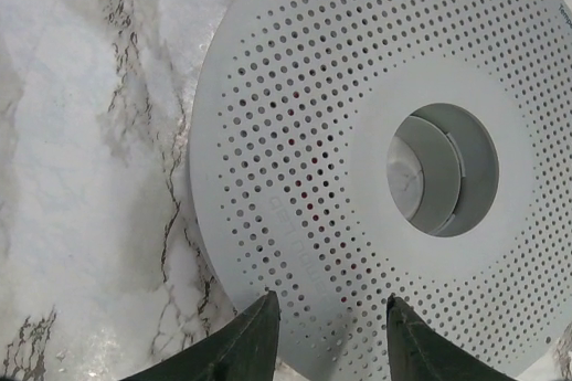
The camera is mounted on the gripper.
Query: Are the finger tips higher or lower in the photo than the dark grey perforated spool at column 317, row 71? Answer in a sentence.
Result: In the photo, the finger tips appear lower than the dark grey perforated spool at column 317, row 71.
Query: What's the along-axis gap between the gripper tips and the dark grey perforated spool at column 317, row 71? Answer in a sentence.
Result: The approach depth from the fingertips to the dark grey perforated spool at column 317, row 71 is about 2.6 inches.
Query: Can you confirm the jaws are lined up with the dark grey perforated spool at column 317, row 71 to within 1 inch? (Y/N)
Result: N
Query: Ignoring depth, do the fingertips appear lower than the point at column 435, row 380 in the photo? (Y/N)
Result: N.
